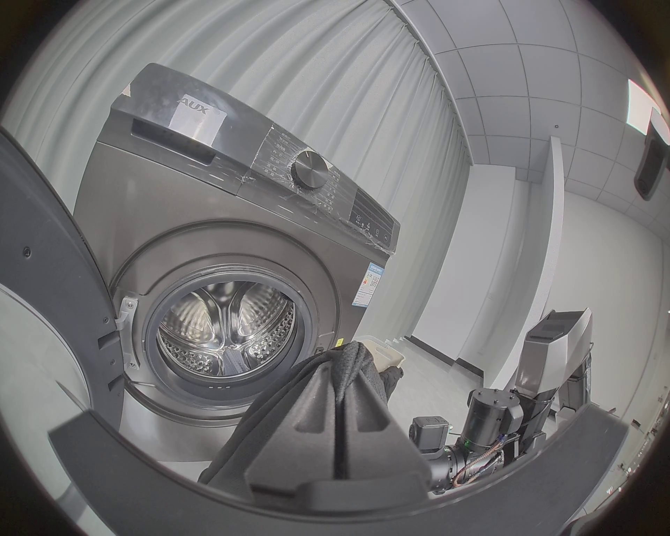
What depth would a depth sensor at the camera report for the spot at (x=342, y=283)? 38.9 cm, roughly.
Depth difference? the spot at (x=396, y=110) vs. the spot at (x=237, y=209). The gap is 80.3 cm.
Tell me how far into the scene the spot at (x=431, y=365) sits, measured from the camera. Roughly 177.5 cm.
